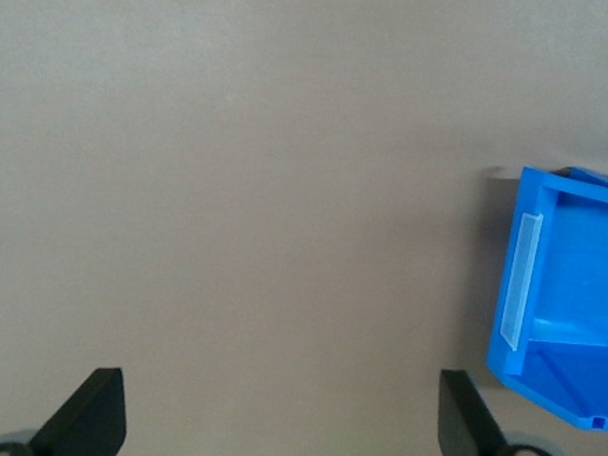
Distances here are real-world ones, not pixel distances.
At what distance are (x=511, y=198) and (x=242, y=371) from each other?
397 millimetres

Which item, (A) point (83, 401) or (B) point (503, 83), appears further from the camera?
(B) point (503, 83)

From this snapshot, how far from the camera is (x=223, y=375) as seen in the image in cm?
70.1

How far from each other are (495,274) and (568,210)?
0.372 feet

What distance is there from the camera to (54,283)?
0.674 metres

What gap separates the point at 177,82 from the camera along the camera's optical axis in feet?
1.964

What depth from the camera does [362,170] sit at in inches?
24.33

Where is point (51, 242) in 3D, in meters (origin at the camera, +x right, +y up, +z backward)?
(-0.307, -0.017, -0.659)

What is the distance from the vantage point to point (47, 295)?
67.9cm

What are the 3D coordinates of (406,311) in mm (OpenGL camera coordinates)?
(128, -103, -665)

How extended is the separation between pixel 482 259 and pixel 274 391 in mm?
314

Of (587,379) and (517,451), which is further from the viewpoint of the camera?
(587,379)

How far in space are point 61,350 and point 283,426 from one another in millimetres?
304

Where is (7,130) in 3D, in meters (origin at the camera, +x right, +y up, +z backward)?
(-0.345, 0.114, -0.623)

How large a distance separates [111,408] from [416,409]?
0.620 metres

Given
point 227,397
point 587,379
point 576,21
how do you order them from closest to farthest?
point 576,21 < point 587,379 < point 227,397

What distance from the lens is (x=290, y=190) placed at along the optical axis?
2.060 ft

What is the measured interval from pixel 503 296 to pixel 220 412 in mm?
390

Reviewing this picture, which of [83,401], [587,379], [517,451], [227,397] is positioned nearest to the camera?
[517,451]

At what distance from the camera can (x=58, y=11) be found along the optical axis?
1.911ft

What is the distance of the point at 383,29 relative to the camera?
0.572 metres

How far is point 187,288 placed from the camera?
0.668 meters

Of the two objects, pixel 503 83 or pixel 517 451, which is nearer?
pixel 517 451
